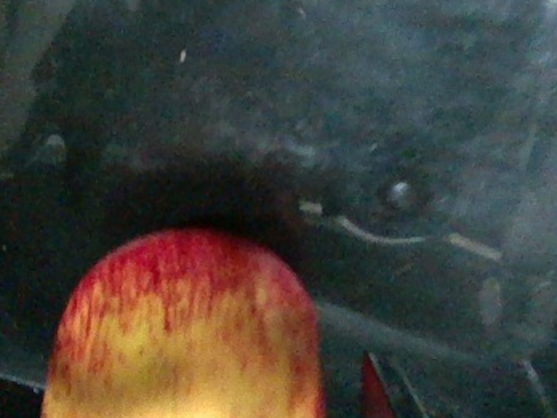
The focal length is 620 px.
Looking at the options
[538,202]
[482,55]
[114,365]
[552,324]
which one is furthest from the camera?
[552,324]

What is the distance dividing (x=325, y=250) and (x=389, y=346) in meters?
0.04

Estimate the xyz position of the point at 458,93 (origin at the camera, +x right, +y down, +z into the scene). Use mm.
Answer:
(43, -28, 152)

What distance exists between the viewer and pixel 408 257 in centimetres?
17.9

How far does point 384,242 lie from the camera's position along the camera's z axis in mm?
176

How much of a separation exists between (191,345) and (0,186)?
2.99 inches

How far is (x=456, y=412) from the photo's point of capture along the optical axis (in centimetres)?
21.5

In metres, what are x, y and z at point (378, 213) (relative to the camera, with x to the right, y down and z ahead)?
(0.026, 0.001, 0.170)

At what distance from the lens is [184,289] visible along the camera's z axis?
0.447 ft

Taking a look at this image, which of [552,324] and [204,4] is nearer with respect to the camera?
[204,4]

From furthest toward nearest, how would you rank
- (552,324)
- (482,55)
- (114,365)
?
(552,324) > (482,55) > (114,365)

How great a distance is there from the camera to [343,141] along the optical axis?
6.22 inches

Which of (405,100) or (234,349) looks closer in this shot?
(234,349)

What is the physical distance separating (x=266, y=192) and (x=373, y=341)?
63 millimetres

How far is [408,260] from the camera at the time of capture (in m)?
0.18

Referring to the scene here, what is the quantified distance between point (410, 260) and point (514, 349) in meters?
0.05

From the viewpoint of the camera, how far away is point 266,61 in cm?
14.5

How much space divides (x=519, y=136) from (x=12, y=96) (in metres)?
0.13

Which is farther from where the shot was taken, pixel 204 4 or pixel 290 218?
pixel 290 218

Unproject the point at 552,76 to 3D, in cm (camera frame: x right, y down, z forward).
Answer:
(6.4, -3.2, 15.0)

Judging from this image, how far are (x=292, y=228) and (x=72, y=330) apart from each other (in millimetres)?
65

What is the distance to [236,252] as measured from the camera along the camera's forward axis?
0.495 feet

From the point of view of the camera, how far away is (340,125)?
0.15 metres
